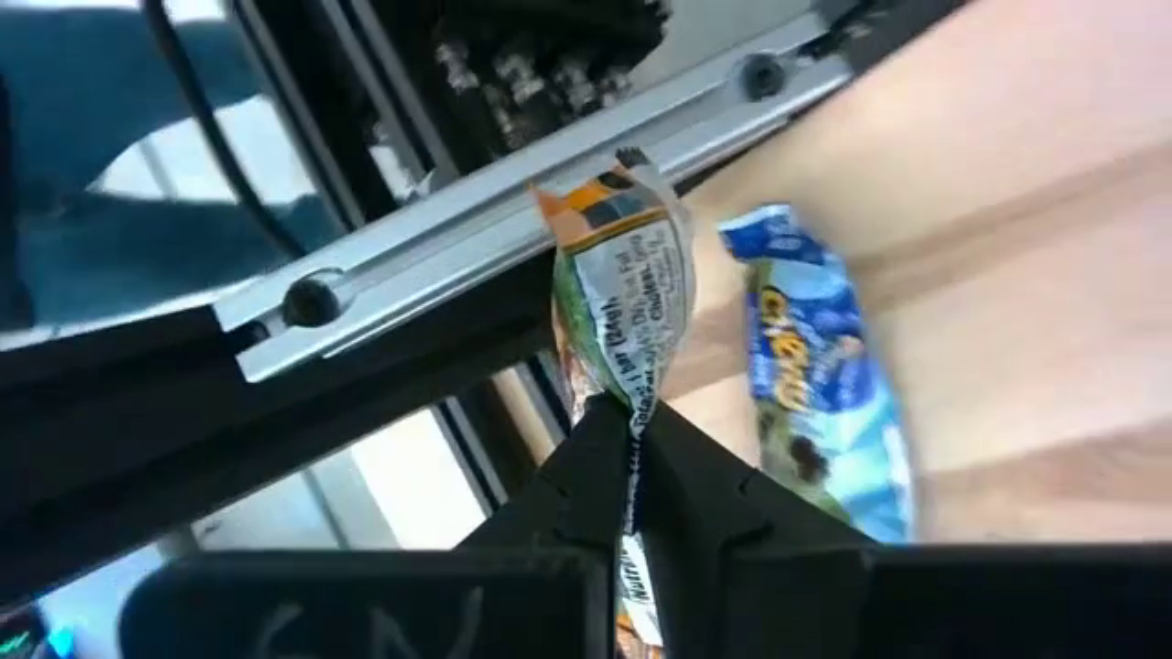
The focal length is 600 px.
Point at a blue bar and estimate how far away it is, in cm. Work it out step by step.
Pixel: (817, 367)
Edges: (749, 389), (879, 366)
Apparent span = √((879 - 749)² + (389 - 366)²) = 132 px
Physical span ≈ 3.3 cm
Depth = focal length · physical span / apparent span = 600 · 3.3 / 132 = 15.0 cm
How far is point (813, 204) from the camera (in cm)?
15.0
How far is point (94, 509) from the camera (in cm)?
10.7
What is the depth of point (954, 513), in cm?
15.0
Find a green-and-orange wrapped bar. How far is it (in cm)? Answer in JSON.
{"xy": [619, 275], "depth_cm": 9.1}
